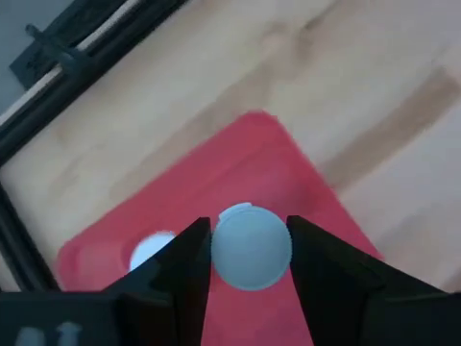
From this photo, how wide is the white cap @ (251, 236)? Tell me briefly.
In reality, the white cap @ (251, 236) is 25 millimeters wide.
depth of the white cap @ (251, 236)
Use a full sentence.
The camera's distance to the white cap @ (251, 236) comes out to 94 millimeters.
